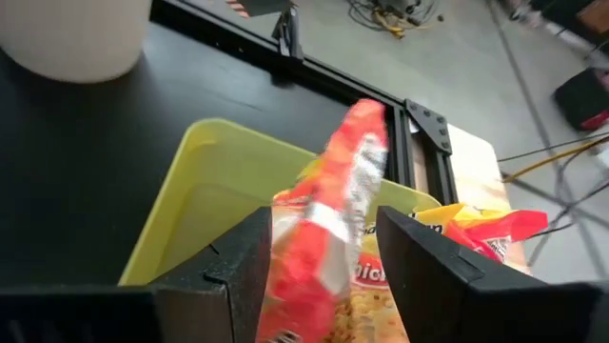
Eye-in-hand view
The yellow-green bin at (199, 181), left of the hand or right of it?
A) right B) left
B
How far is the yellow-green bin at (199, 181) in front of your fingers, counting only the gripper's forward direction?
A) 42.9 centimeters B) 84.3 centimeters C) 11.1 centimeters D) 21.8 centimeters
C
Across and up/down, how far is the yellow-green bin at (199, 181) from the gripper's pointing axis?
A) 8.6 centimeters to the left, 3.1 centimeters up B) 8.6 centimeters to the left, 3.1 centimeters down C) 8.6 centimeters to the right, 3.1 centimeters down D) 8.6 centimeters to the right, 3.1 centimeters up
B
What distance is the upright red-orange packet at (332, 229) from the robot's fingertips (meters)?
0.004 meters.
